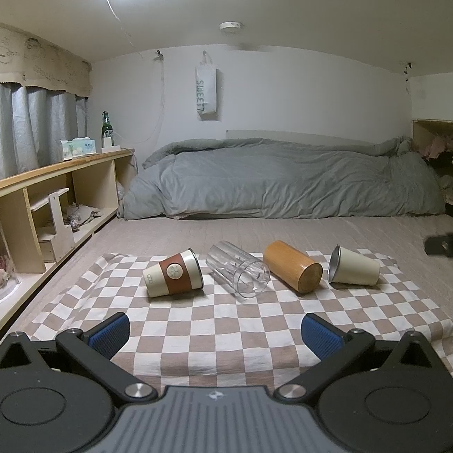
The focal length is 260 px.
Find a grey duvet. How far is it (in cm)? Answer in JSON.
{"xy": [234, 176], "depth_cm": 119.7}
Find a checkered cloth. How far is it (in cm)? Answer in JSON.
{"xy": [203, 337], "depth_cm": 39.3}
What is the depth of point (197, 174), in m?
1.185
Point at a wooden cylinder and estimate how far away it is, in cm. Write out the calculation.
Location: (290, 265)
Endpoints: (283, 280), (301, 252)
Apparent span = √((301 − 283)² + (280 − 252)²) = 33 px
Real span ≈ 6.7 cm
Distance from the camera = focal length × real span ÷ apparent span = 260 × 6.7 ÷ 33 = 52.8 cm
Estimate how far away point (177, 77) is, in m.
1.270
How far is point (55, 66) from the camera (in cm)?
86.3
